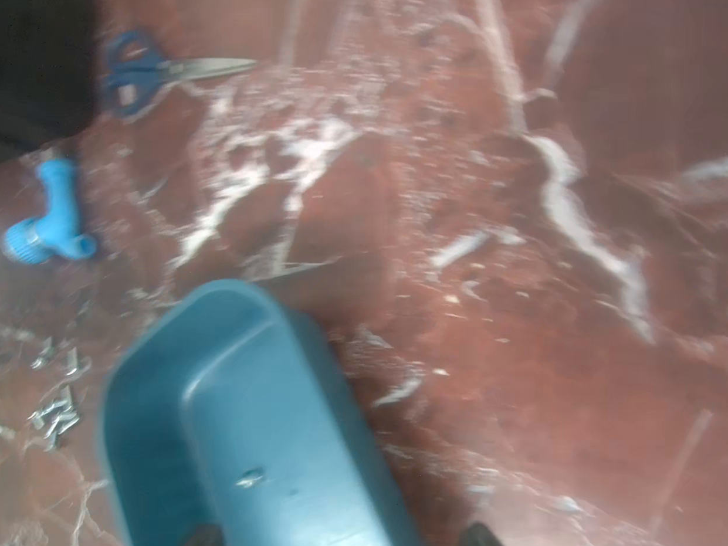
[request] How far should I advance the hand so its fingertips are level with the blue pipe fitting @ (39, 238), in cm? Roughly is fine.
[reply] Still 30 cm.
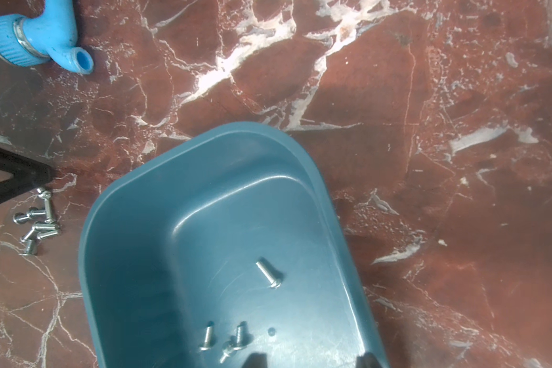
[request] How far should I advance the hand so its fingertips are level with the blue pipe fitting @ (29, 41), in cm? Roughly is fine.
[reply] Still 21 cm.
